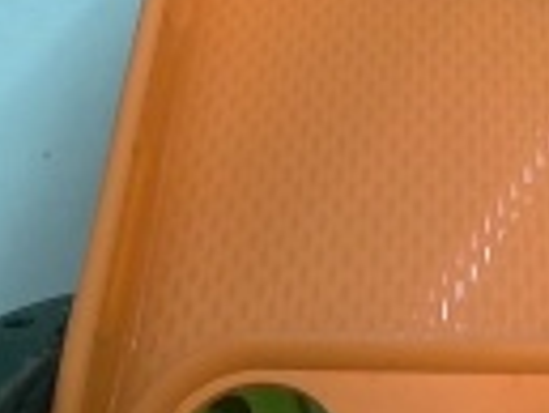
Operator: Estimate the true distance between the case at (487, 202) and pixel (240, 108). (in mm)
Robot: around 26 mm
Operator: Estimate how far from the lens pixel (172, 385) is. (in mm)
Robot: around 80 mm
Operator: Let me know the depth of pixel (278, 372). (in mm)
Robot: around 79 mm
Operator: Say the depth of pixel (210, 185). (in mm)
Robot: around 89 mm
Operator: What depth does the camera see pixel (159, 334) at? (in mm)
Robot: around 83 mm
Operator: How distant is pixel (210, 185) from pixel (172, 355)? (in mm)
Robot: around 17 mm
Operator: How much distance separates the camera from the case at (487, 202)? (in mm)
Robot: around 84 mm
